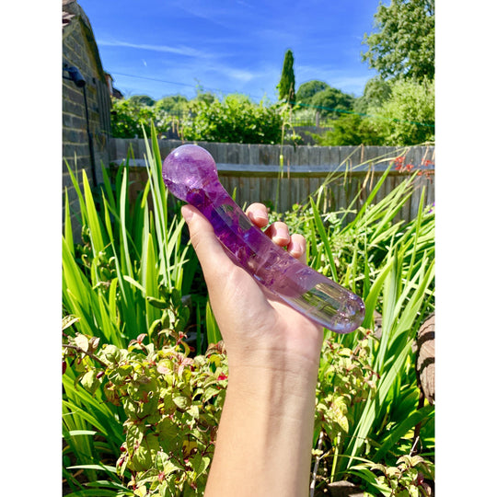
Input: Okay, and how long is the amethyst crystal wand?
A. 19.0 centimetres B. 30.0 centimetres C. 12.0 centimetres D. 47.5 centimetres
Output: A
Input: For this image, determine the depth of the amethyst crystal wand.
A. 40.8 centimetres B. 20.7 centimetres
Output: A
